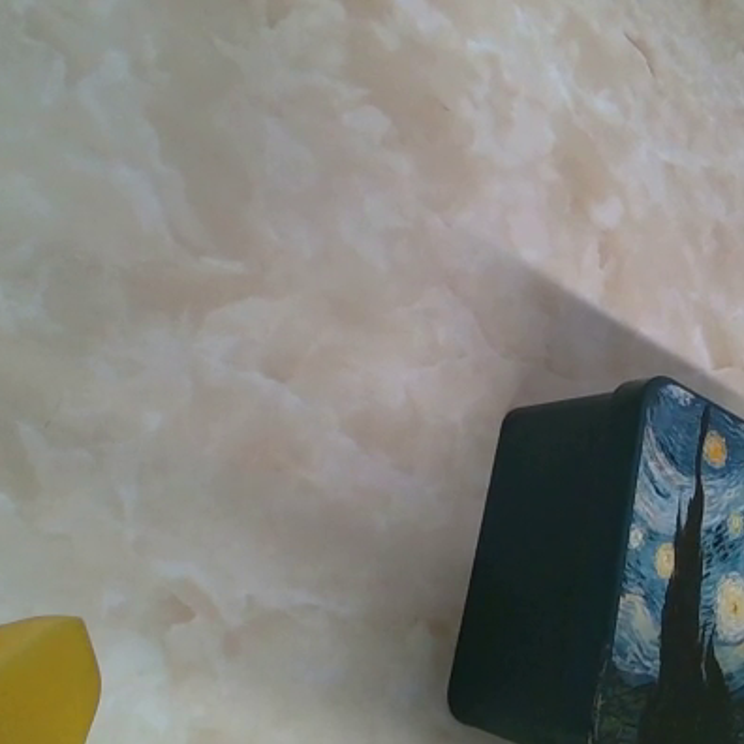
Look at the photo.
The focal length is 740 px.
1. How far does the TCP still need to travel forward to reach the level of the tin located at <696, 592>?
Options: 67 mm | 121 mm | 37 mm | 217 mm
121 mm
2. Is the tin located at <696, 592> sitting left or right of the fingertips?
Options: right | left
right
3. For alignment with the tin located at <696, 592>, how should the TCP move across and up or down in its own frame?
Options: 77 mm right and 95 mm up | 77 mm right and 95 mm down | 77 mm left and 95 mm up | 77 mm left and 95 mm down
77 mm right and 95 mm down
